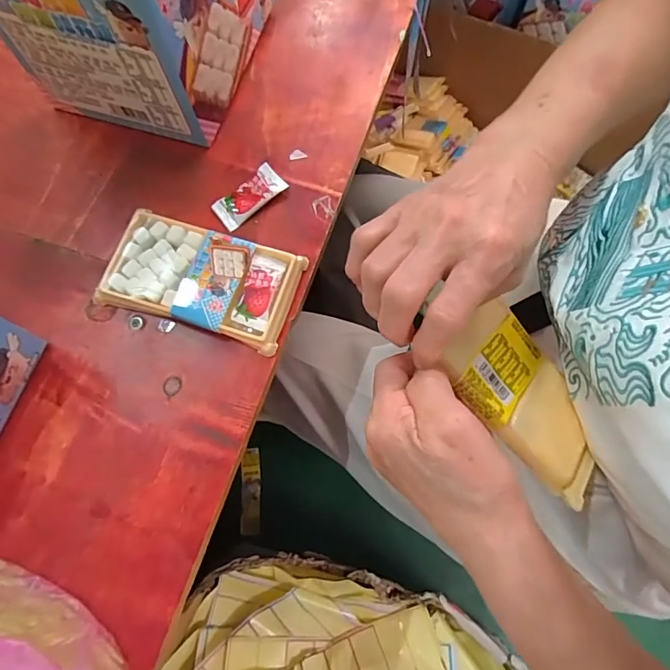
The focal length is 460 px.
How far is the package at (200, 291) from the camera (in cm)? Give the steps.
Edges: (113, 252), (291, 306)
True size ≈ 13.5 cm
Apparent size = sqrt((291 - 113)^2 + (306 - 252)^2) = 186 px
Distance = focal length * true size / apparent size = 460 * 13.5 / 186 = 33.4 cm
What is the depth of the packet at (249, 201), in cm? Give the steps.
Edges: (220, 221), (278, 174)
True size ≈ 5.8 cm
Apparent size = sqrt((278 - 220)^2 + (221 - 174)^2) = 75 px
Distance = focal length * true size / apparent size = 460 * 5.8 / 75 = 35.6 cm
